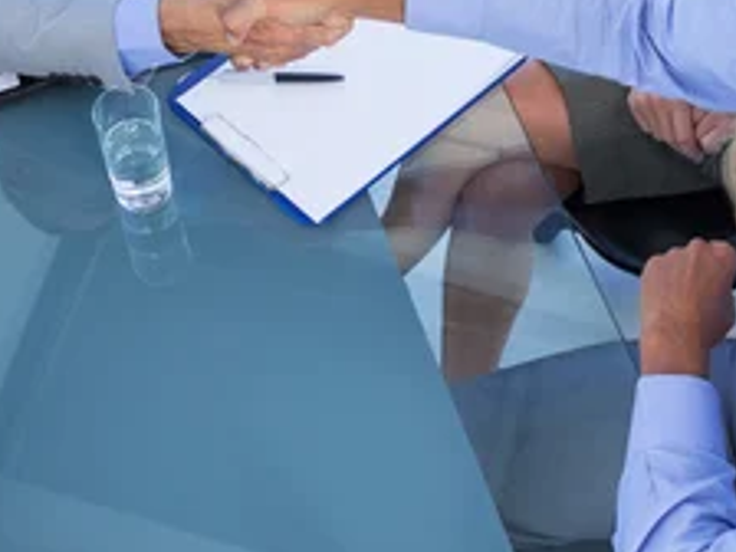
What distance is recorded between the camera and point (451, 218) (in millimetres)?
1655

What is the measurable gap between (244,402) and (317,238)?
0.21 m

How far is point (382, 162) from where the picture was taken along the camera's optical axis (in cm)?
164

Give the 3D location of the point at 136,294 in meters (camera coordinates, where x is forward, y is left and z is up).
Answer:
(1.60, 0.26, -0.02)

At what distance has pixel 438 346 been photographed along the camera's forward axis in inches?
60.8

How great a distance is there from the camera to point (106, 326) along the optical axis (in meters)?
1.57

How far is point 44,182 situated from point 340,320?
1.33 feet

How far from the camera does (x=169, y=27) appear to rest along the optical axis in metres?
1.69

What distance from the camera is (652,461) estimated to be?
1.41 m

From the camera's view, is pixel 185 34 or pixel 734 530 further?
pixel 185 34

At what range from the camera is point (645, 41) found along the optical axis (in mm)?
1642

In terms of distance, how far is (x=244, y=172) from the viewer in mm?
1661

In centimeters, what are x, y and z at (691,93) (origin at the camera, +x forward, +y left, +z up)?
(165, -36, 21)

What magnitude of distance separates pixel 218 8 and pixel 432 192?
1.08 feet

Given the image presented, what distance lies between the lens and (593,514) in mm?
1474

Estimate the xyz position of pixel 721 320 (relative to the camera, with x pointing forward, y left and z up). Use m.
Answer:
(1.58, -0.37, -0.05)

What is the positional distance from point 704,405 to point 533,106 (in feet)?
2.10

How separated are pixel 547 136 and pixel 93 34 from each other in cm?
65

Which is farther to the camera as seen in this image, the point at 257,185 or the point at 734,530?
the point at 257,185

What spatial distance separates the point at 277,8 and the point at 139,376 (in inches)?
18.1
